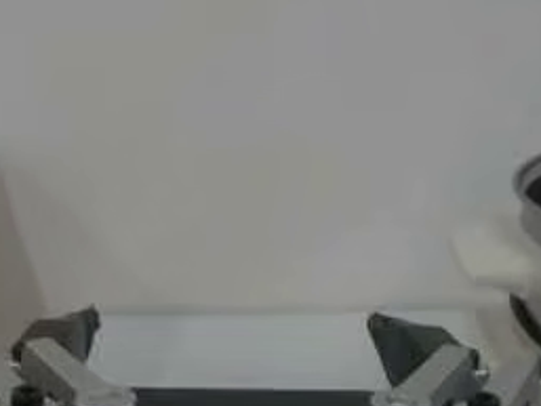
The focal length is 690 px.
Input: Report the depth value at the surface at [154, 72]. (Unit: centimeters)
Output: roughly 71.2 cm
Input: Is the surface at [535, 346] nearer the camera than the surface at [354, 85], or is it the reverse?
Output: the surface at [535, 346]
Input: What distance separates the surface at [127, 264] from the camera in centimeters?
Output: roughly 76.7 cm
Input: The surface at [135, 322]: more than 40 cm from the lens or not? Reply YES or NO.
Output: YES
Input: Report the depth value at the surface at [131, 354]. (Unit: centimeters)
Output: roughly 69.7 cm
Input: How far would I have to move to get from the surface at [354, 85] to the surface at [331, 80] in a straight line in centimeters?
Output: roughly 2.4 cm
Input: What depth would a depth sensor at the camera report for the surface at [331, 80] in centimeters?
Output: roughly 70.5 cm
